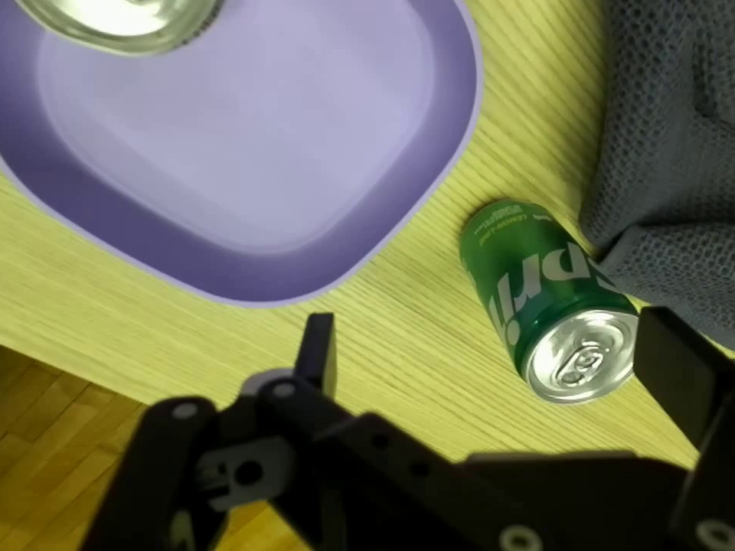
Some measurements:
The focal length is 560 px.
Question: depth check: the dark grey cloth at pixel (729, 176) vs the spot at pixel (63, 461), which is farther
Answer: spot at pixel (63, 461)

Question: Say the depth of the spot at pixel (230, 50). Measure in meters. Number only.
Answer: 0.252

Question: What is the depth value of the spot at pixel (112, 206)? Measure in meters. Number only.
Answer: 0.273

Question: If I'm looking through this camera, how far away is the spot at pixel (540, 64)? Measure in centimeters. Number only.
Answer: 27.4

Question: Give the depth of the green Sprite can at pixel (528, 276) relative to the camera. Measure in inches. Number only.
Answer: 10.3

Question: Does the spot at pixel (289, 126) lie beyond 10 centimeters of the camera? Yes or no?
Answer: Yes

